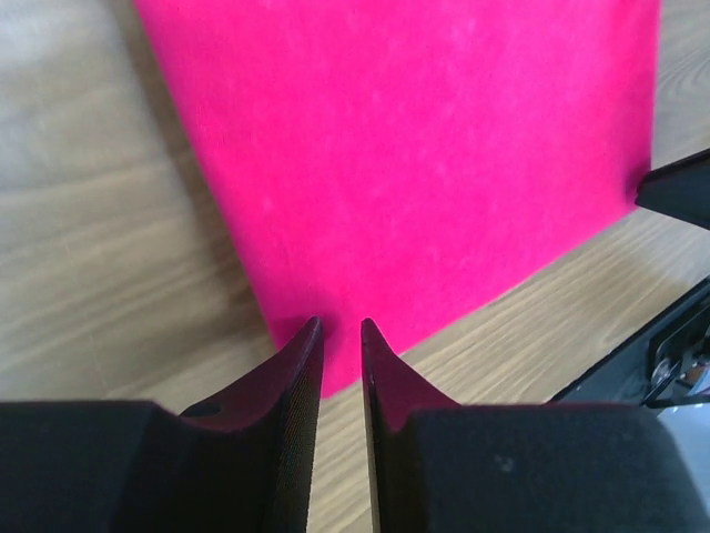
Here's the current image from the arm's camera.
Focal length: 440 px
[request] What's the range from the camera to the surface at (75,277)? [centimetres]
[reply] Close to 13.0 centimetres.
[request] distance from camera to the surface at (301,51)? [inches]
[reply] 5.2 inches, roughly.
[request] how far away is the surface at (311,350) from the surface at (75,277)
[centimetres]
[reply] Roughly 7.7 centimetres in a straight line.
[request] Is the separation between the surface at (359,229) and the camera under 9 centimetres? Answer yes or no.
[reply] no
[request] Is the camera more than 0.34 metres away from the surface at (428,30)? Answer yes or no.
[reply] no
